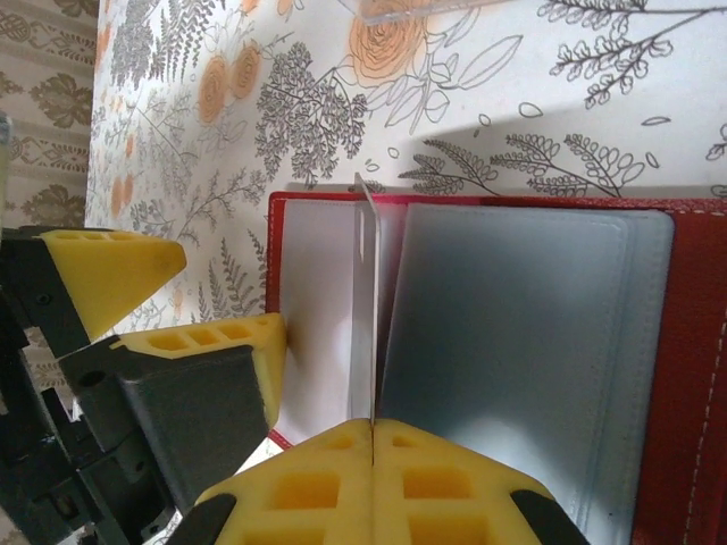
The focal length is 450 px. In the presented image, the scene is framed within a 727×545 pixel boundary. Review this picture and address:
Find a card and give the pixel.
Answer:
(364,301)

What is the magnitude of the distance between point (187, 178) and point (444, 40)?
202 mm

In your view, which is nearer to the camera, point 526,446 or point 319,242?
point 526,446

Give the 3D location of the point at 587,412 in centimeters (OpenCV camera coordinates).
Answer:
(4.7, 3.0, 9.3)

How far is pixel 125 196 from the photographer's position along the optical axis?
1.281ft

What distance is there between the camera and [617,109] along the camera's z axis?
96 mm

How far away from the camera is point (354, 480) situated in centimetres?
6.7

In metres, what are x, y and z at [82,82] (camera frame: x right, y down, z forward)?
(-0.371, -0.247, 0.571)

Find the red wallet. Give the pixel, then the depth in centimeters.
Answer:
(691,341), 8.2 centimeters

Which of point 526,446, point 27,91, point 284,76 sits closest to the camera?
point 526,446

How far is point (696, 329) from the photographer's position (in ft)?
0.268

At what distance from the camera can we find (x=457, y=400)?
117 millimetres

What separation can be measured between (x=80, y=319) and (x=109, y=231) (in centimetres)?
4.7

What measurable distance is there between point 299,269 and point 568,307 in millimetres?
105

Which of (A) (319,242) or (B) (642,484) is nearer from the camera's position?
(B) (642,484)

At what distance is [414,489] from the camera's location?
0.231 ft

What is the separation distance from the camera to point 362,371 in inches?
5.37

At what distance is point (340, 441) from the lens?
81 mm

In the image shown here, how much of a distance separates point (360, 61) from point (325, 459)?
13.8 centimetres
